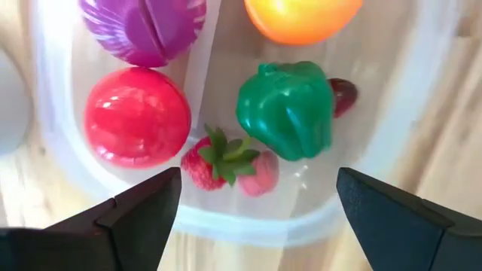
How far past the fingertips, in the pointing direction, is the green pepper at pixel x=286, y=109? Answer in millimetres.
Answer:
7 mm
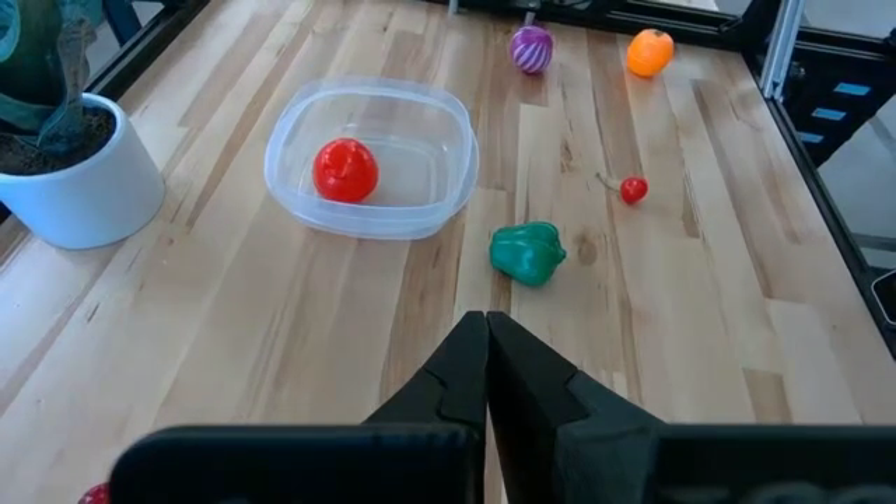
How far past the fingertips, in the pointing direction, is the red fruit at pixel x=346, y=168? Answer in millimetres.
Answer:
276 mm
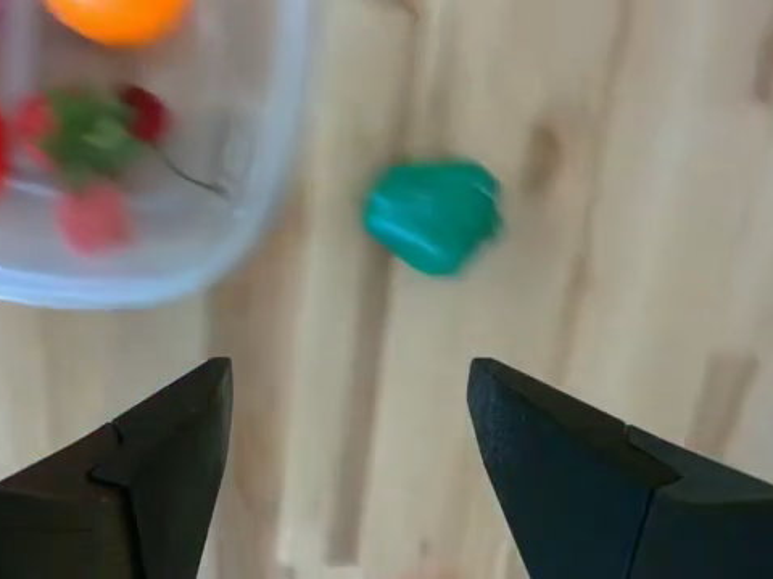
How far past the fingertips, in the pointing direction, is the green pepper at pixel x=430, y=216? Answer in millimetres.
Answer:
109 mm
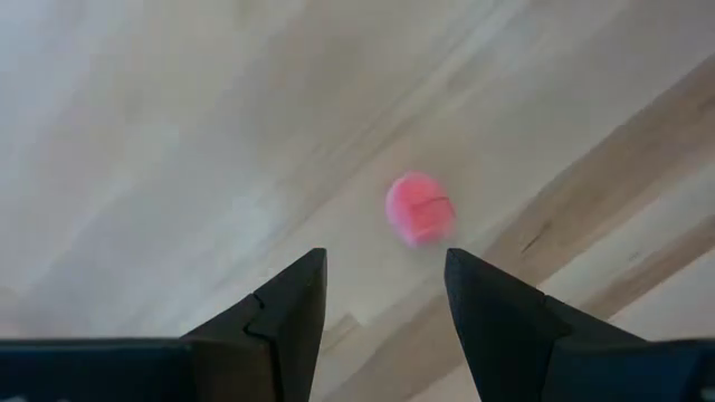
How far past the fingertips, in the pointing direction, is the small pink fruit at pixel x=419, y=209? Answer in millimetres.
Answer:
76 mm
